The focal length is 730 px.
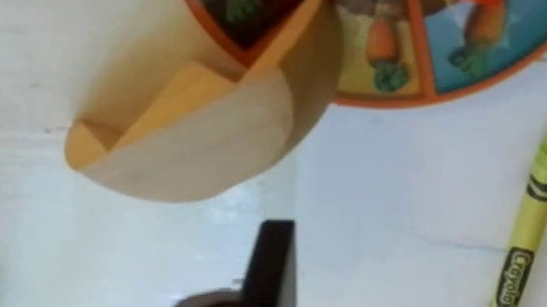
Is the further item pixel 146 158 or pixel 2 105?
pixel 2 105

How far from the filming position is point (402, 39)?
0.166m

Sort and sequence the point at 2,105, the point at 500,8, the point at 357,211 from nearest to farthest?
the point at 500,8 < the point at 2,105 < the point at 357,211

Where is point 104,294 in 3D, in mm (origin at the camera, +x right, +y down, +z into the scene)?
(-51, 44, 231)

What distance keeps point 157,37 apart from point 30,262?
8.9 centimetres

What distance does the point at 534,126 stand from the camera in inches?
7.26

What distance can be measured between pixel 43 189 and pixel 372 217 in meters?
0.090

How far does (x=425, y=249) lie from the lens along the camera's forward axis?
21.5 centimetres

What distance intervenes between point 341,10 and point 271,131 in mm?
32

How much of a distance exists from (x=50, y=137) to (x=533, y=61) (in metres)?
0.121

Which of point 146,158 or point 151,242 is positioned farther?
point 151,242

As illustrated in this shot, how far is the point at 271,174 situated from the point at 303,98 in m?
0.045

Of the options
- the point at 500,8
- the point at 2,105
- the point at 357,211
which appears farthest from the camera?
the point at 357,211

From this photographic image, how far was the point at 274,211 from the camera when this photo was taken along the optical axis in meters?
0.206

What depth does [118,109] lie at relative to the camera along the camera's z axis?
0.184 meters

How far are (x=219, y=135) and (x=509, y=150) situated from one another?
0.081 meters

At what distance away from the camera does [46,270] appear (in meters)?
0.224

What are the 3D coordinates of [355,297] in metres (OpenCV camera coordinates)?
(0.026, 0.046, 0.230)

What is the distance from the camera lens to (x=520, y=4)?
158 millimetres

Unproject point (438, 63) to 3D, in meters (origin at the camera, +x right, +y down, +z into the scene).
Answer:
(0.039, -0.021, 0.170)

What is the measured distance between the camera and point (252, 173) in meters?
0.164

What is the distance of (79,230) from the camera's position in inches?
8.38

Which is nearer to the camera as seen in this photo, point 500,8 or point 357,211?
point 500,8
